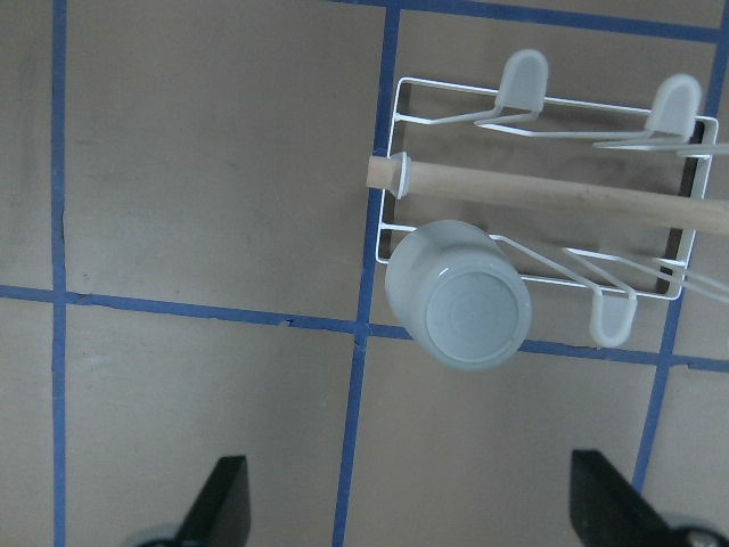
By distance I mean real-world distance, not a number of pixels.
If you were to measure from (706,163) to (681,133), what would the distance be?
0.619 feet

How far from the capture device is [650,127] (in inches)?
9.31

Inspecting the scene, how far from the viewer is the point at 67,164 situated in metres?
0.40

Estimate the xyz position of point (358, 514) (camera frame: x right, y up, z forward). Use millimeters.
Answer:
(-7, -204, 451)

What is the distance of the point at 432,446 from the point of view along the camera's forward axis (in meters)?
0.44

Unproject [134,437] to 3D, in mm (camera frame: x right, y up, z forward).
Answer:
(-192, -134, 439)

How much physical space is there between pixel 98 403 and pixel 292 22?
1.101ft

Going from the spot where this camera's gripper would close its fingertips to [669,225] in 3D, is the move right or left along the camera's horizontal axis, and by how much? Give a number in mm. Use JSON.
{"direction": "right", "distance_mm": 119}

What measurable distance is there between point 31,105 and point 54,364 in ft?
0.66

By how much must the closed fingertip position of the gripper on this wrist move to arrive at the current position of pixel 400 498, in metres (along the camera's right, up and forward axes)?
(0.017, -0.131, 0.287)

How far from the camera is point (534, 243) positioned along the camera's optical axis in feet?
1.32

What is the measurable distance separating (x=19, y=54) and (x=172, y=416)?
0.30 meters

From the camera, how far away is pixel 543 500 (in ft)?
1.46

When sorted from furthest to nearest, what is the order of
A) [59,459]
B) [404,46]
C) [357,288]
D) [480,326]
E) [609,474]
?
1. [59,459]
2. [357,288]
3. [404,46]
4. [480,326]
5. [609,474]

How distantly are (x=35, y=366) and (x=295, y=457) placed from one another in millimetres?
224

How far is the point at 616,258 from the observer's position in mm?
398

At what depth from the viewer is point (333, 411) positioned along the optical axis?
0.43 metres

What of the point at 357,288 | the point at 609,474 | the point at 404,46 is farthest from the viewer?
the point at 357,288

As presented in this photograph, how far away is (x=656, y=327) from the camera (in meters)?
0.41

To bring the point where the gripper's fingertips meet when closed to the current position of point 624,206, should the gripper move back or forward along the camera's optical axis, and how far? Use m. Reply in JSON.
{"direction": "forward", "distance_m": 0.063}

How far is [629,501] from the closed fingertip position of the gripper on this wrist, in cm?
6.4

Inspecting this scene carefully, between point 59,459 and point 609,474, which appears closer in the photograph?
point 609,474

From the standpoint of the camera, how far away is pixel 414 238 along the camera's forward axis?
30.5 centimetres

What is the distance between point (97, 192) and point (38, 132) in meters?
0.06

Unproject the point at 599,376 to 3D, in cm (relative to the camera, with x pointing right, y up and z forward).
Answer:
(18.7, -8.1, 42.3)

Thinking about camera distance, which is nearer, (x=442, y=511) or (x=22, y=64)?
(x=22, y=64)

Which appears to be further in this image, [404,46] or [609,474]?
[404,46]
